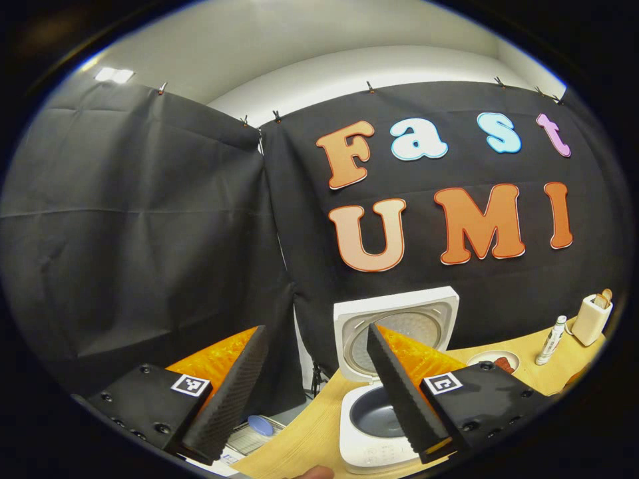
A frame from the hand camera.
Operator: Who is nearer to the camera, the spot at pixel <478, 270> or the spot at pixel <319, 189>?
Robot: spot at pixel <478, 270>
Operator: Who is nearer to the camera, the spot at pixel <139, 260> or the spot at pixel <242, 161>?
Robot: spot at pixel <139, 260>
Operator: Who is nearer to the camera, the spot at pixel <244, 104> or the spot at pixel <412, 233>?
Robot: spot at pixel <412, 233>
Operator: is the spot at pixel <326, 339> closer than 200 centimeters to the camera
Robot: yes
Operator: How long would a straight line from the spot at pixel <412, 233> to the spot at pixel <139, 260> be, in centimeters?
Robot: 88.0
